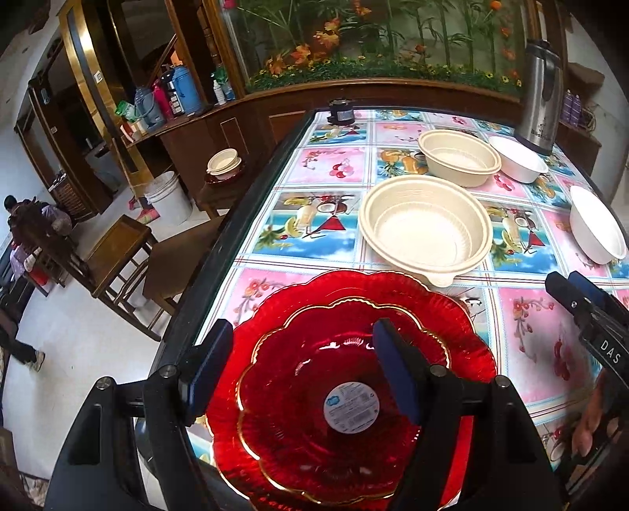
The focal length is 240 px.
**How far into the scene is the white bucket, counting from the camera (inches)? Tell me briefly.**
That's 61.9 inches.

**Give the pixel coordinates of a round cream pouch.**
This image doesn't seem to have a round cream pouch in it.

